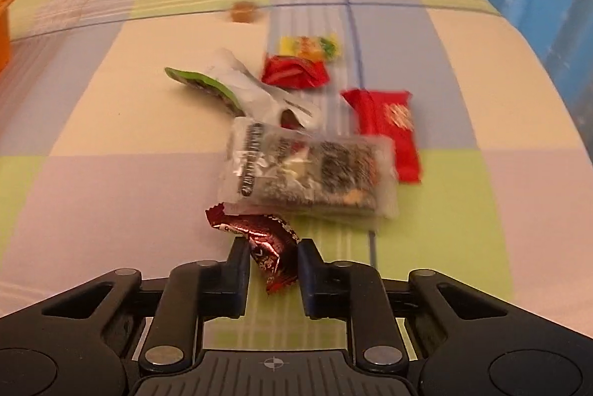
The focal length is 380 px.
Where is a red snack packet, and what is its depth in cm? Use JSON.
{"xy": [292, 72], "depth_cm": 25.0}
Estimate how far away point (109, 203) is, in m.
0.212
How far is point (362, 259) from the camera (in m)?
0.181
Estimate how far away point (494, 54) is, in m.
0.276
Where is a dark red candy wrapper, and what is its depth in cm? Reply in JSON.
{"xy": [272, 239], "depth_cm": 14.3}
